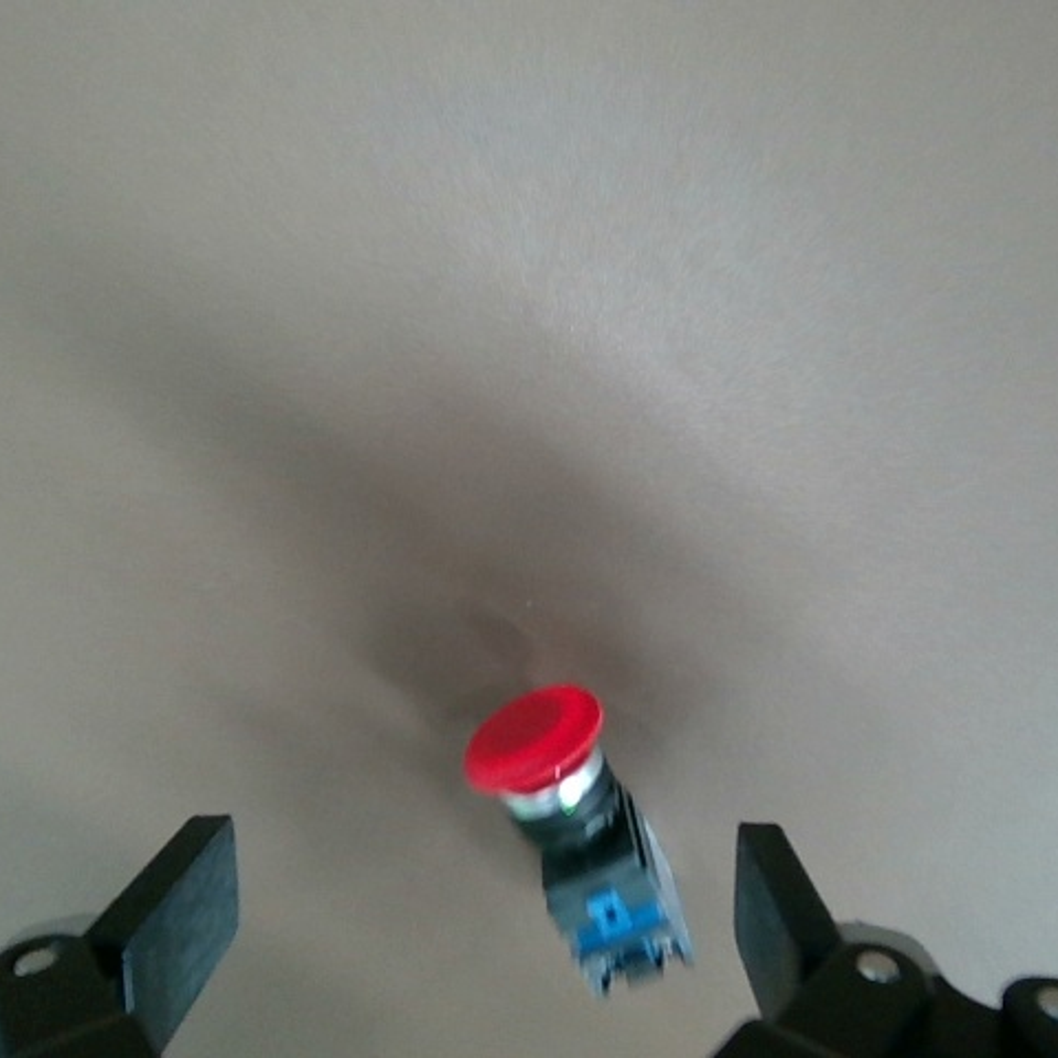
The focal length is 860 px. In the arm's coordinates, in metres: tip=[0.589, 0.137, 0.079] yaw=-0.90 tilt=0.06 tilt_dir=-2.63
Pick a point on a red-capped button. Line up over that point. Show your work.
Red-capped button: pixel (536, 739)
Going straight down, the gripper lands at: (508, 721)
Error right in the picture ≈ 0.007 m
Error up in the picture ≈ -0.002 m
Picture right, in the arm's axes = (cos(yaw), sin(yaw)) = (cos(-0.90), sin(-0.90)) = (0.622, -0.783)
Picture up, in the arm's axes = (-sin(yaw), cos(yaw)) = (0.783, 0.622)
Move = error right × picture right + error up × picture up = 0.007 × (0.622, -0.783) + (-0.002) × (0.783, 0.622) = (0.003, -0.007) m
Target = tip + move = (0.589, 0.137) + (0.003, -0.007) = (0.592, 0.130) m
Distance to move = √(0.003² + (-0.007)²) = 0.008 m
Lined up to begin with (within 0.02 m)? 0.008 < 0.02, so yes
